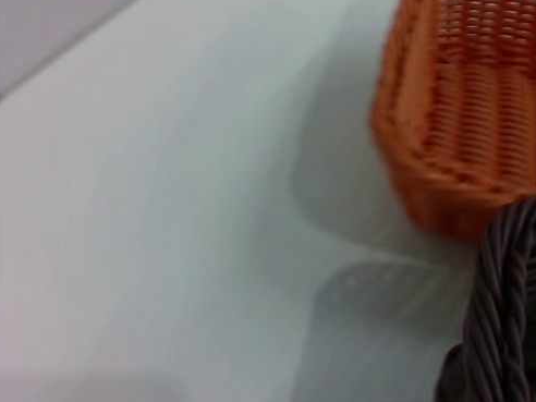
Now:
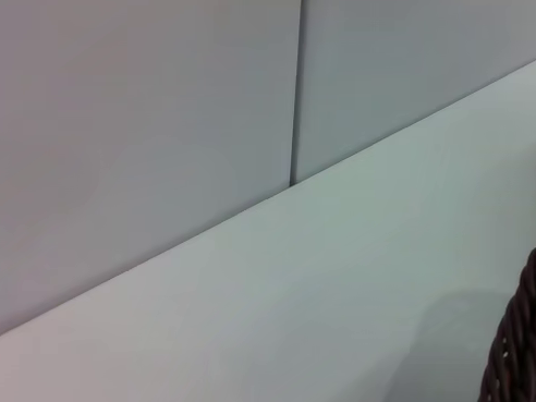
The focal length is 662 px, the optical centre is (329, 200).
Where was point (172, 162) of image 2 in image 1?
out of view
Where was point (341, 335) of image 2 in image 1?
[80, 247]
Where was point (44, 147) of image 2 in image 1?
out of view
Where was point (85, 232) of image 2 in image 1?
out of view
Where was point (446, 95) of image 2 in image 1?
out of view
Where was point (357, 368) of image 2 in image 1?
[101, 277]
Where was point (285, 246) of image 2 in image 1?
[6, 169]
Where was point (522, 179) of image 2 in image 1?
[251, 44]
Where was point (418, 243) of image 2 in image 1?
[152, 135]
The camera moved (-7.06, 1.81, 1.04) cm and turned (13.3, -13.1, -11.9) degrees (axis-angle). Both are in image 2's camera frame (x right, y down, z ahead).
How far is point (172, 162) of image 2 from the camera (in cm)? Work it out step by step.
Match in image 1: out of view, so can't triangulate
Depth by eye ≈ 35.5 cm
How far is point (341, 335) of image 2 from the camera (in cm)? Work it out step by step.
Match in image 1: (80, 247)
Lens distortion: small
Without the rotation = (80, 247) rotated by (-13.3, 13.1, 11.9) degrees = (216, 362)
Parallax in x = 216 − 341 = -125 px
Pixels from centre = 216 − 329 = -113 px
Depth = (focal length × move right − pixels from centre × move ahead) / parallax = (662 × (-7.06) − (-113) × 1.04) / (-125) = (-4673.72 − (-117.52)) / (-125) = -4556.2 / (-125) = 36.4 cm
